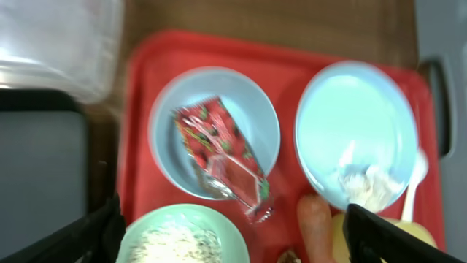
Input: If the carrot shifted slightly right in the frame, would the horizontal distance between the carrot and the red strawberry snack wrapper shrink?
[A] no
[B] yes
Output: A
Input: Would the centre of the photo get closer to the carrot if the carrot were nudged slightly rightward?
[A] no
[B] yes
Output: A
